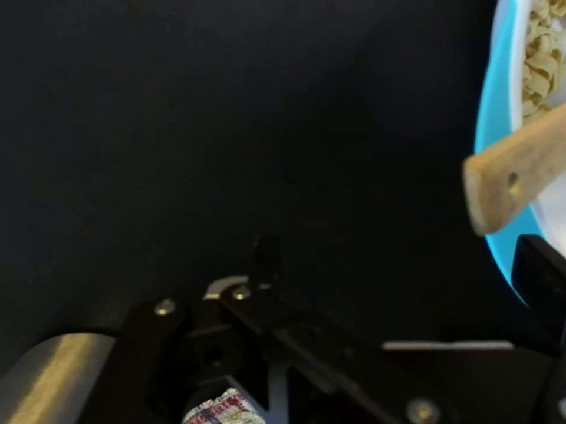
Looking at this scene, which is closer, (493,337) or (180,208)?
(180,208)

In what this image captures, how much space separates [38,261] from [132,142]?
0.413ft

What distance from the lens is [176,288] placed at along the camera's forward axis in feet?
1.190

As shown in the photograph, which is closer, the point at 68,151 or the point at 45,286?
the point at 68,151

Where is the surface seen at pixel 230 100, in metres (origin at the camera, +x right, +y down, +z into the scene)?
(-0.037, -0.080, 0.313)

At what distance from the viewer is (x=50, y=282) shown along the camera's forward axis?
14.25 inches

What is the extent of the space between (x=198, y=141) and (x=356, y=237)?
5.63 inches

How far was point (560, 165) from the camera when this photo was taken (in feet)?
0.530

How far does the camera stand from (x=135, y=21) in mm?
299

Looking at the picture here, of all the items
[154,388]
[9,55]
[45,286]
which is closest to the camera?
[154,388]

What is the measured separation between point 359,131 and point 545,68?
0.129 meters

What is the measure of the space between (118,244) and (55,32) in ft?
0.509

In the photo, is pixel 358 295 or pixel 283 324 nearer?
pixel 283 324

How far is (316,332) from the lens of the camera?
92mm

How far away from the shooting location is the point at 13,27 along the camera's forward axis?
0.993 feet

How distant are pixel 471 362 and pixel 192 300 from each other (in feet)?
0.994

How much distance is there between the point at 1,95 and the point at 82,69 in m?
0.060

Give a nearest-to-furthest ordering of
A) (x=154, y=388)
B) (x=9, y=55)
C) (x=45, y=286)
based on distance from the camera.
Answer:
1. (x=154, y=388)
2. (x=9, y=55)
3. (x=45, y=286)

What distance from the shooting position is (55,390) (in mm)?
316

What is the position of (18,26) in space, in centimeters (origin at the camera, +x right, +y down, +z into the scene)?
(-17.4, -12.3, 30.2)

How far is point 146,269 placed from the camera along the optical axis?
0.357 m

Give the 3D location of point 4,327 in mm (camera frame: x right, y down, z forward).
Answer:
(-227, 95, 375)

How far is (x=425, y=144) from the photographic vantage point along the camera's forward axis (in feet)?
1.050
